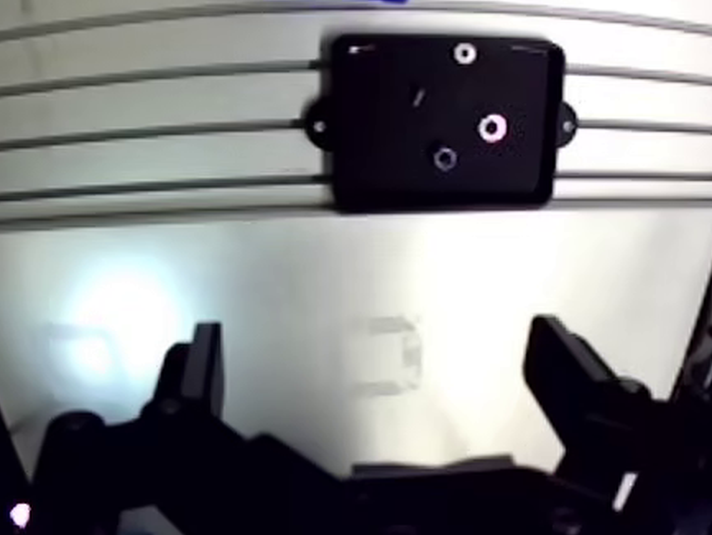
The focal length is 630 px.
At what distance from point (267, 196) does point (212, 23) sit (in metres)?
0.158

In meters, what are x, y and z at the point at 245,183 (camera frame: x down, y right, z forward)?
(-0.073, -0.095, 0.540)

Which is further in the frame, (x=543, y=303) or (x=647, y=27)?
(x=543, y=303)

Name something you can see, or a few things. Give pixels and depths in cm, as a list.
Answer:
- tray (379,160): 53.5 cm
- smooth metal plate (280,292): 58.0 cm

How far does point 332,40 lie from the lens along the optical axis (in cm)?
48.6

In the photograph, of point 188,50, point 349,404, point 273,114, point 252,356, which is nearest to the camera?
point 188,50

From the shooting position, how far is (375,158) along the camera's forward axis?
534 millimetres

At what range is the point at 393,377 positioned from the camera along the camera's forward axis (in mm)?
642

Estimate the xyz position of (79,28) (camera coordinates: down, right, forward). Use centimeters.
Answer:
(-19.7, -22.1, 45.5)

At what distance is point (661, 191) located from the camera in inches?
23.13

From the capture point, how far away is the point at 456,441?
696 millimetres

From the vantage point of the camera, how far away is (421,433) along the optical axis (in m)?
0.682

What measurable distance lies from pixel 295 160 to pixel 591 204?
28.5 cm

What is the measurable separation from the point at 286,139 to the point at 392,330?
8.35 inches

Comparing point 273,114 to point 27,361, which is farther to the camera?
point 27,361

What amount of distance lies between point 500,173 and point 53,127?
0.396 metres

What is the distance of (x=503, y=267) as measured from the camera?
594mm

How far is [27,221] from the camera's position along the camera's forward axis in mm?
525
